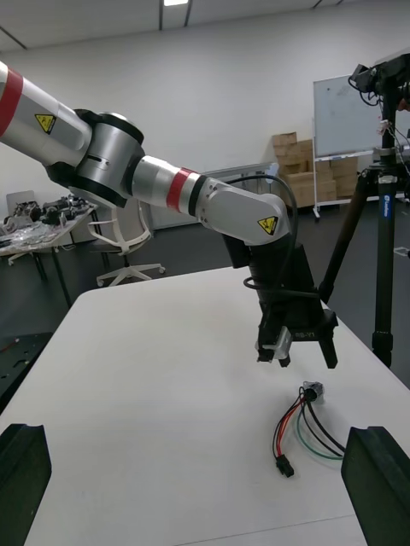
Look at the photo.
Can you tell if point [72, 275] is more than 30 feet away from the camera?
no
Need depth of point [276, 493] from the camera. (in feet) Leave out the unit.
1.3
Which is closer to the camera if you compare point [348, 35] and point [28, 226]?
point [28, 226]
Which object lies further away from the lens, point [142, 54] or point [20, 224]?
point [142, 54]
